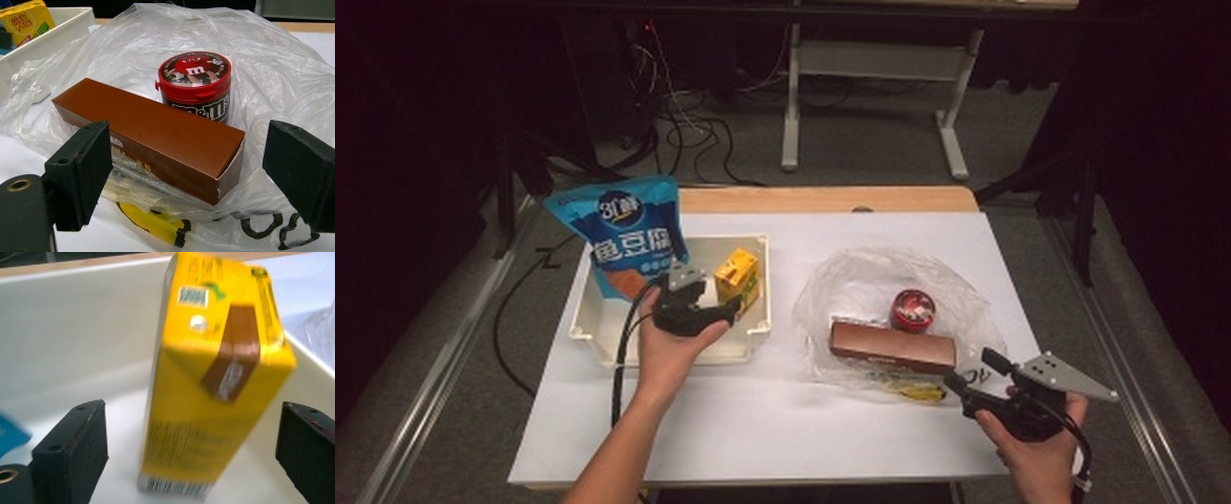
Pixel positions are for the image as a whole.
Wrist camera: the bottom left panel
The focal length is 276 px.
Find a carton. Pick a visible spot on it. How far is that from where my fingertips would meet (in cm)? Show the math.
Where the fingertips would meet: at (189, 422), depth ≈ 11.4 cm
Carton: at (214, 385), depth ≈ 9.2 cm
Forward = object depth − fingertip depth = 9.2 − 11.4 = -2.2 cm
Right of the fingertips ≈ 0.7 cm
Down from the fingertips ≈ -1.4 cm
Straight-line distance = √(forward² + right² + down²) = √((-2.2)² + 0.7² + (-1.4)²) = 2.7 cm
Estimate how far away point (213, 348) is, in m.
0.083
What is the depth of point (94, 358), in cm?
19.3
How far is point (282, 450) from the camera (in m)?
0.096
